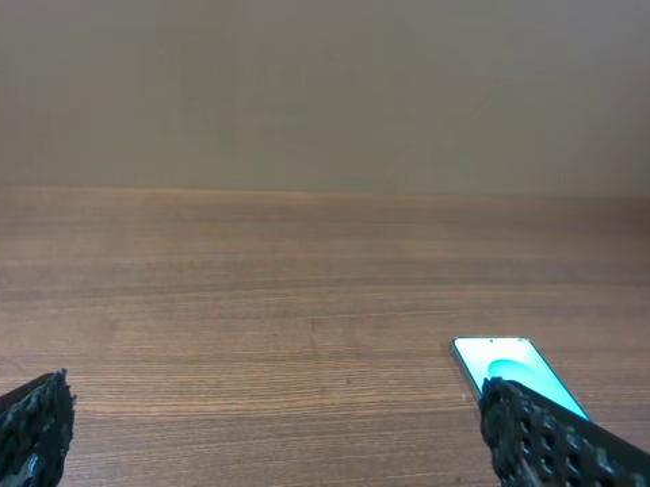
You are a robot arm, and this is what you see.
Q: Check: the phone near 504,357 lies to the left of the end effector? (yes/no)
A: no
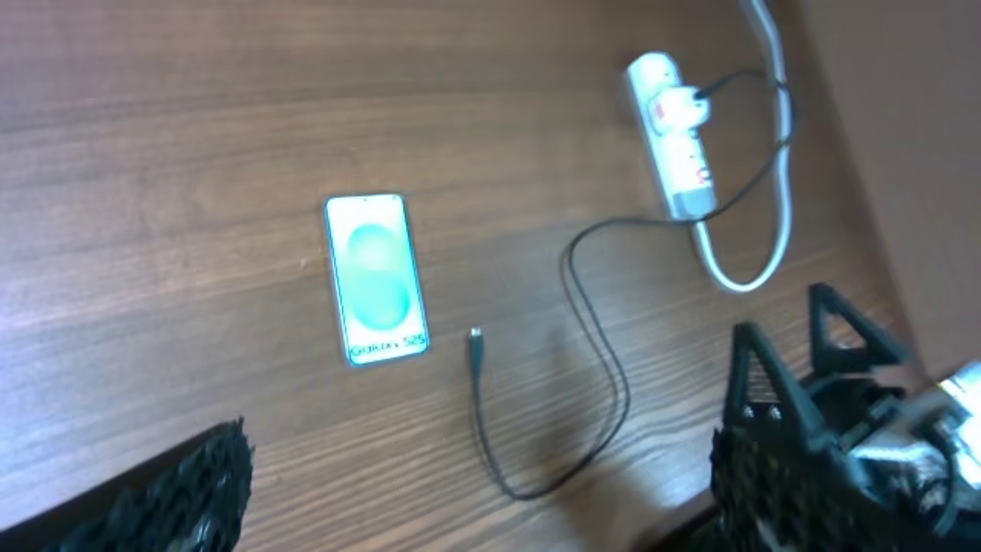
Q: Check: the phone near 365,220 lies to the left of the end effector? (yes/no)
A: yes
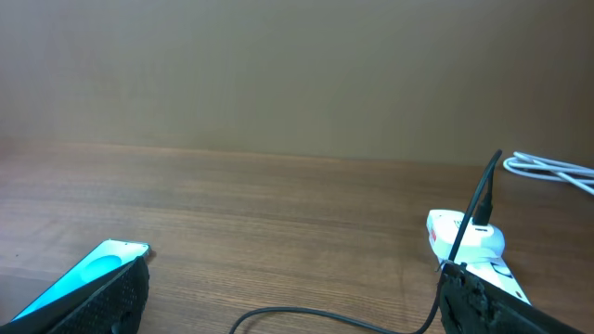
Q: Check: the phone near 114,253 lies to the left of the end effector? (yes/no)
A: yes
